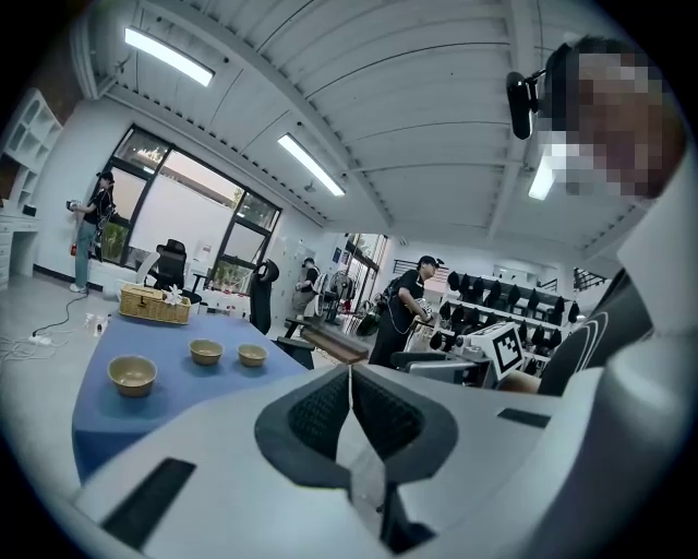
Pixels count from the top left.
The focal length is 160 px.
Q: Distance from camera: which is greater, pixel [289, 177] or pixel [313, 319]?
A: pixel [313, 319]
Q: Tell me the distance from the viewpoint to pixel [280, 261].
A: about 310 cm
Q: What depth does the camera see pixel [443, 238] at?
A: about 273 cm
Q: I need to know which is nearer the camera, pixel [250, 340] or pixel [393, 249].
A: pixel [250, 340]
